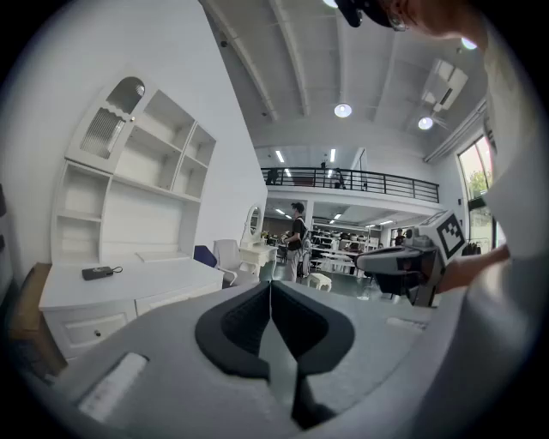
### Camera distance of the point at [248, 213] (m)?
2.36 metres

### The point at [356, 147] is how far from the point at [180, 124] (m)?
5.82 metres

### Distance from camera to the point at [180, 124] minus distance to the point at [364, 309]: what is it (m)?
0.80 metres

### For my depth test, please say which of the point at [356, 147] and the point at [178, 278] is the farther object.
the point at [356, 147]

### is the point at [216, 263] nearer to camera compared to the point at [246, 191]
yes

